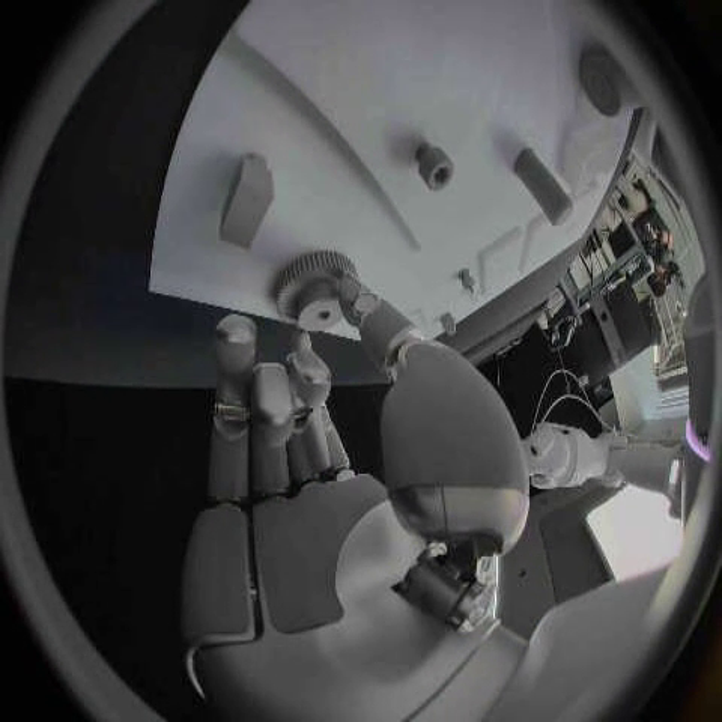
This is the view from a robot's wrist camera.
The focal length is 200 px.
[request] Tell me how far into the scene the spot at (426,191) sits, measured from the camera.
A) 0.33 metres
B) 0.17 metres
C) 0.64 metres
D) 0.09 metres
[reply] D)
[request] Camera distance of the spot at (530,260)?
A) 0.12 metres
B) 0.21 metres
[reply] B)
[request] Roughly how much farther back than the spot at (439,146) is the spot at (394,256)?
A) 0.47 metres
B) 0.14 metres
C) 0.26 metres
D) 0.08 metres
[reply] D)
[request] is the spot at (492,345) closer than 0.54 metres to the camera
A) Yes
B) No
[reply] B)
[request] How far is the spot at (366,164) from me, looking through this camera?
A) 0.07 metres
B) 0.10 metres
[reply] A)
